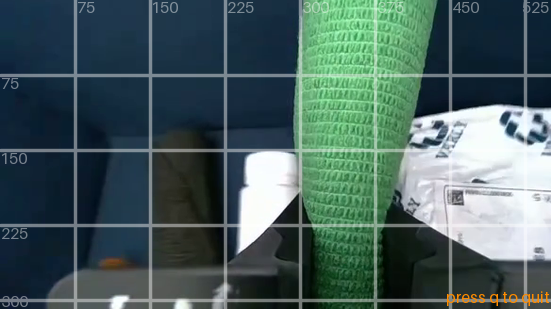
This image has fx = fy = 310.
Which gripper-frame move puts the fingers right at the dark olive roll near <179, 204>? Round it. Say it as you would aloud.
three inches to the left; two inches down; two inches forward

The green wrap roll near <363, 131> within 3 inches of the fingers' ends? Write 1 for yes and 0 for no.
1

